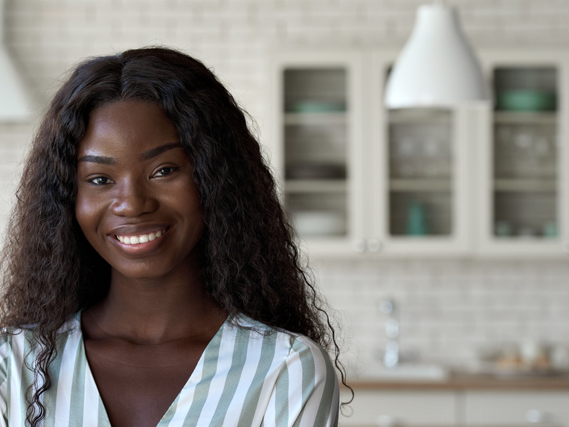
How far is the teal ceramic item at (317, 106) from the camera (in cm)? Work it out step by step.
Endpoints: (292, 106), (345, 106)
True size ≈ 25.7 cm
Size in pixels = 345 - 292 = 53 px
Focal length ≈ 900 px
Depth = focal length · true size / size in pixels = 900 · 25.7 / 53 = 436.4 cm
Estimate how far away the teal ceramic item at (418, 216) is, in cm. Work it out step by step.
Endpoints: (417, 201), (417, 235)
True size ≈ 16.4 cm
Size in pixels = 235 - 201 = 34 px
Depth = focal length · true size / size in pixels = 900 · 16.4 / 34 = 434.1 cm
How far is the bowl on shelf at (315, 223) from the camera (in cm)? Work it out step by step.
Endpoints: (293, 223), (345, 222)
True size ≈ 25.4 cm
Size in pixels = √((345 - 293)² + (223 - 222)²) = 52 px
Depth = focal length · true size / size in pixels = 900 · 25.4 / 52 = 439.6 cm
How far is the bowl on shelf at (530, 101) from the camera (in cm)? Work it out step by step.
Endpoints: (497, 99), (556, 99)
True size ≈ 28.2 cm
Size in pixels = 556 - 497 = 59 px
Depth = focal length · true size / size in pixels = 900 · 28.2 / 59 = 430.2 cm
